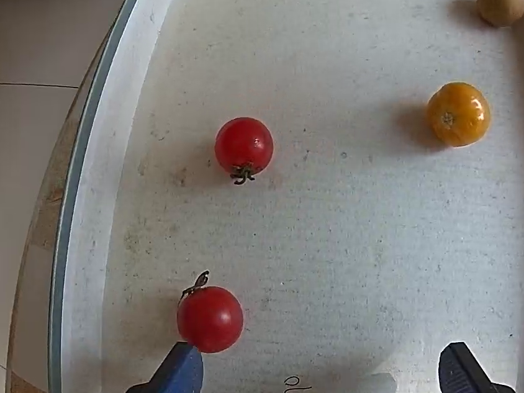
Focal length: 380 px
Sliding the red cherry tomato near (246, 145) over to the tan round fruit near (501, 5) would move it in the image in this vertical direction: up.
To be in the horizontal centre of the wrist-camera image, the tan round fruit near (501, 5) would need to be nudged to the left.
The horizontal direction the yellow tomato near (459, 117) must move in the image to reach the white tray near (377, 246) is left.
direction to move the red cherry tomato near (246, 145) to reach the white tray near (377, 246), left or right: right
